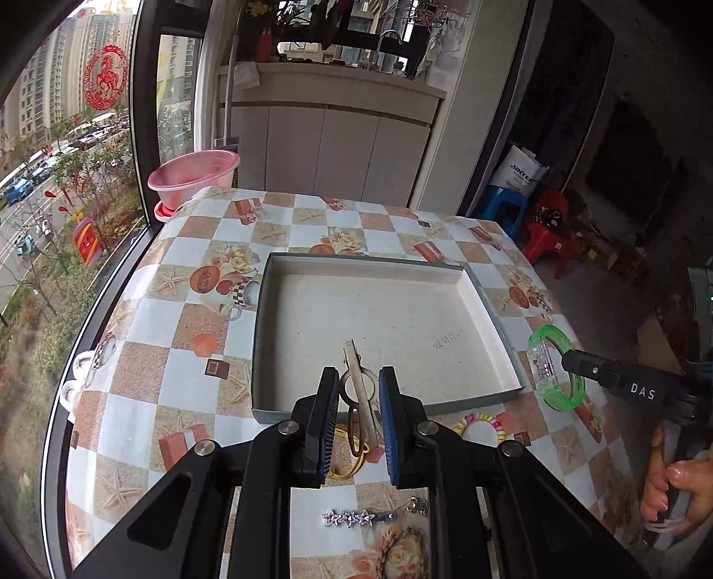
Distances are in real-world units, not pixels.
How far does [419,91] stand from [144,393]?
1558mm

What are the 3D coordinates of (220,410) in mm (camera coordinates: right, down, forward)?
(-131, 100, 222)

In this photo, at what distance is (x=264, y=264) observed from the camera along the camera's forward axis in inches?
14.61

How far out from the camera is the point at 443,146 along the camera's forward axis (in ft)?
4.039

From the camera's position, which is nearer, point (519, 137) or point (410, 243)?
point (410, 243)

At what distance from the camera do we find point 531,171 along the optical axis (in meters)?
1.273

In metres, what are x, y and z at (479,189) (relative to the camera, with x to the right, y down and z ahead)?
(0.708, -0.682, 1.410)

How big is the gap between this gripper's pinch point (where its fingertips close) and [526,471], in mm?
91

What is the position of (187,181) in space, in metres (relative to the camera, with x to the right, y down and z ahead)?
(-0.756, -0.542, 0.949)

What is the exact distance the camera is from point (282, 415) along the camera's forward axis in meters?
0.209

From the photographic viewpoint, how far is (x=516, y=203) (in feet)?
4.930

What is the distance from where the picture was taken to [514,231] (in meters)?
1.643

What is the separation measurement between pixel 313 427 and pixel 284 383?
0.197 m

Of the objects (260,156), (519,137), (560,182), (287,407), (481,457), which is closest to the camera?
(481,457)

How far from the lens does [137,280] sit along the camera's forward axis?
287mm

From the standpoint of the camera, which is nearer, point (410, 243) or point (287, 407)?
point (287, 407)

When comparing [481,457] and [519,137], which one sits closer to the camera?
[481,457]

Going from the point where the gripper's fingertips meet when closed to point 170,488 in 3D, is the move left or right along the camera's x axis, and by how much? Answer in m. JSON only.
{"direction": "left", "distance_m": 0.046}

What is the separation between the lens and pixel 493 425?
0.266 meters

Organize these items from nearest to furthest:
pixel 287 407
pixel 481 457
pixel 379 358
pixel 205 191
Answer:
1. pixel 481 457
2. pixel 287 407
3. pixel 379 358
4. pixel 205 191

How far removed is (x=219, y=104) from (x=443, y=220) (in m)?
1.319

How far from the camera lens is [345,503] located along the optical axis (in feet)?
0.628

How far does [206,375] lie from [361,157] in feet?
4.745

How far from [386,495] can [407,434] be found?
0.181 metres

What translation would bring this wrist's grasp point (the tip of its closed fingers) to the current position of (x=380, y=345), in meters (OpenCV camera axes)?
(0.024, 0.012, 0.181)

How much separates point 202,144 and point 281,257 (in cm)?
133.6

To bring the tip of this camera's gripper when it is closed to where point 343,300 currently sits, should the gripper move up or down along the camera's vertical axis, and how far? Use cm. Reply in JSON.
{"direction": "up", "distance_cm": 4.0}
